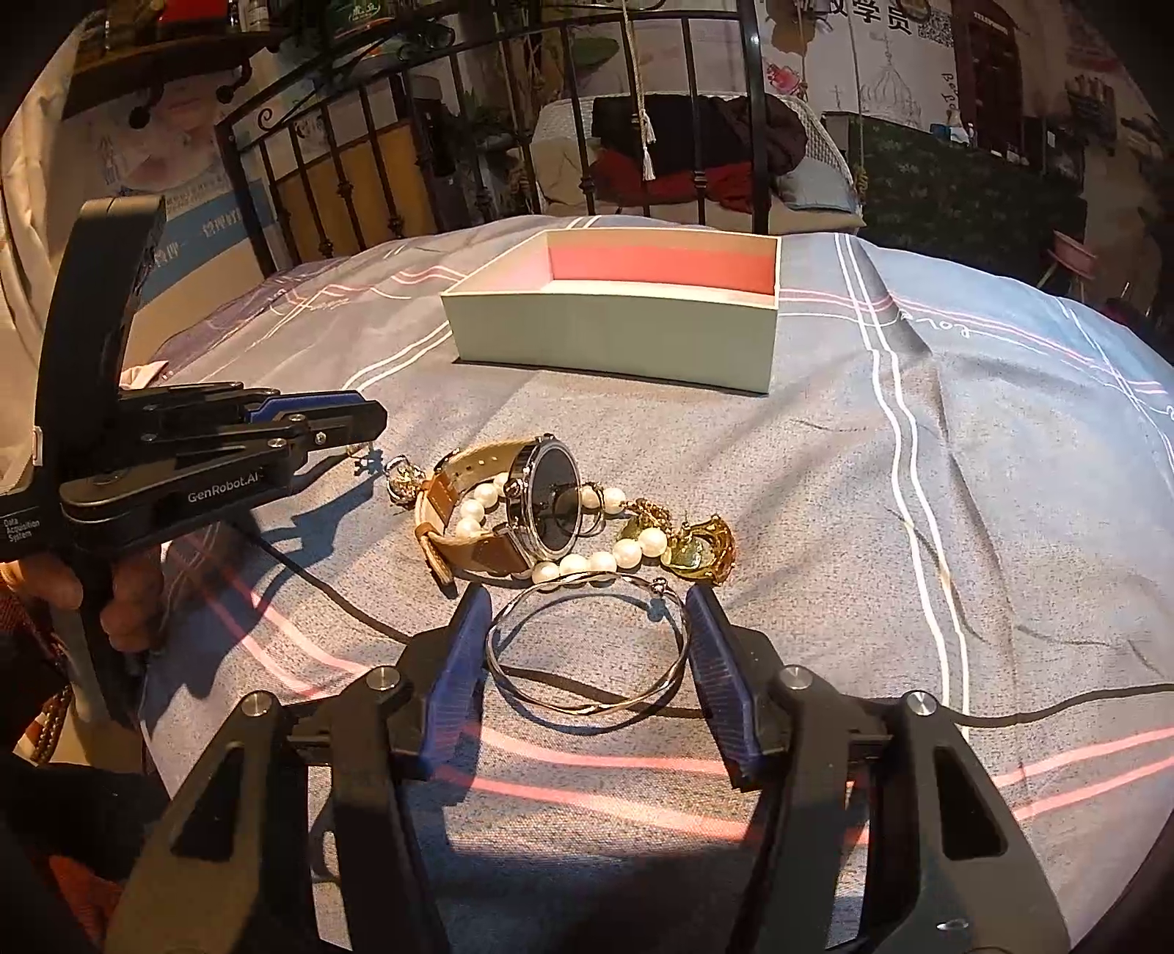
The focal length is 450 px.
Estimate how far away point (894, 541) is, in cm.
13.3
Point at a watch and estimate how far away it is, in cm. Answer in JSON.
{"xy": [540, 492], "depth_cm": 14.2}
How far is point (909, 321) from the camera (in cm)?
24.4
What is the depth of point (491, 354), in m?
0.274
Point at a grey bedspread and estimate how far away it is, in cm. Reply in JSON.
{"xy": [960, 419], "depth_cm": 17.5}
